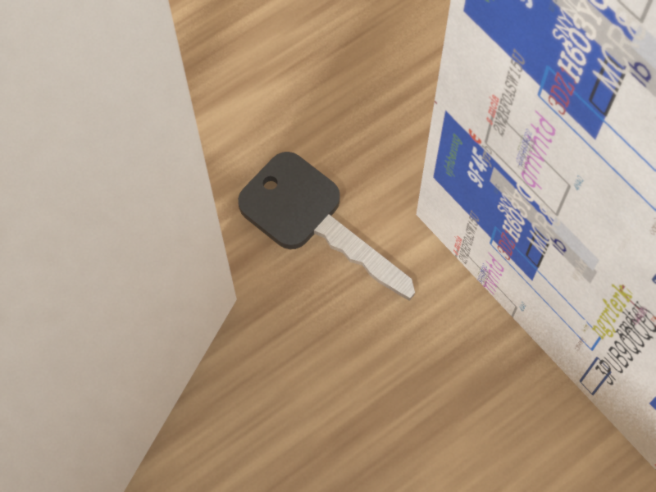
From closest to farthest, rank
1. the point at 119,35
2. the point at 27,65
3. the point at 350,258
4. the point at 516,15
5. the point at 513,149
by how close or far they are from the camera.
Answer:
the point at 27,65 → the point at 119,35 → the point at 516,15 → the point at 513,149 → the point at 350,258

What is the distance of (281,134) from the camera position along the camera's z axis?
33.0cm

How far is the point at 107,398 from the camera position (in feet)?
0.803

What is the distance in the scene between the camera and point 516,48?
21.7 centimetres

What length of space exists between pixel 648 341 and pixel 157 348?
0.344ft

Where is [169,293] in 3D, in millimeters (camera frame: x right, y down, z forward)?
(-33, 10, 251)

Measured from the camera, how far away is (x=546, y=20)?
20.2 centimetres

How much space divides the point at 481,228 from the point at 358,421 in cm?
5.8

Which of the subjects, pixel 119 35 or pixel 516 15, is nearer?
pixel 119 35

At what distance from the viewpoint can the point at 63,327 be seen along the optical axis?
8.00 inches

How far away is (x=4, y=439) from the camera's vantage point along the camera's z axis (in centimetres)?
20.1

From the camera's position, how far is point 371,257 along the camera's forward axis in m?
0.314

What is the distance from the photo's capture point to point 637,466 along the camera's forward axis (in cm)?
29.6

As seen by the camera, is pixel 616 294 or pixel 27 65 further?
pixel 616 294

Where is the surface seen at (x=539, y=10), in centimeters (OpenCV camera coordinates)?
(3.6, -4.0, 20.1)

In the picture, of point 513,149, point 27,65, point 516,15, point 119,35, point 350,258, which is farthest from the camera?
point 350,258

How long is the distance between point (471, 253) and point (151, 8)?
146mm

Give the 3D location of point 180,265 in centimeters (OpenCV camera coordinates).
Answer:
(-3.1, 0.4, 25.0)

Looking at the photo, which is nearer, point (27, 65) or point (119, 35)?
point (27, 65)

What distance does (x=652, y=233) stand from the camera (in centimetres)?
21.9

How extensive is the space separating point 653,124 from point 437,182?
101 millimetres

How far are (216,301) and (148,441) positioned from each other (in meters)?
0.038

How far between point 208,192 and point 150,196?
32 millimetres
